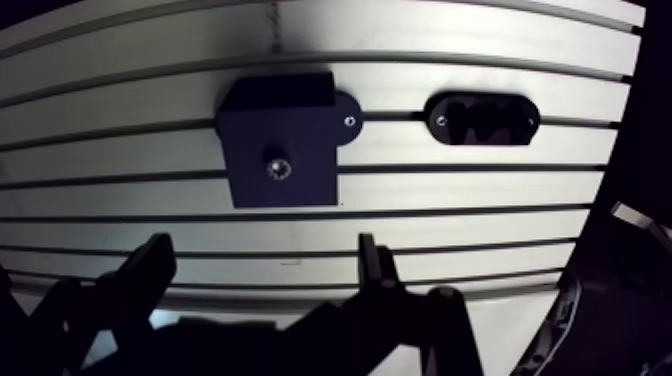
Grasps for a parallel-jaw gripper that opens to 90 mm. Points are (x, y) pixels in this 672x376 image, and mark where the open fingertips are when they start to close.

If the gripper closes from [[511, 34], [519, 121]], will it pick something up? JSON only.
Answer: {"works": false, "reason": "finger_hits_object"}

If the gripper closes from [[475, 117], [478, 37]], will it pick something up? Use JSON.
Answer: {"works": false, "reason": "finger_hits_object"}

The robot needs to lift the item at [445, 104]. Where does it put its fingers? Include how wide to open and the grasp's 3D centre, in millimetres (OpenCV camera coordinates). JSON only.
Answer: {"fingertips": [[482, 73], [491, 156]], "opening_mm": 77, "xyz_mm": [128, -67, 292]}

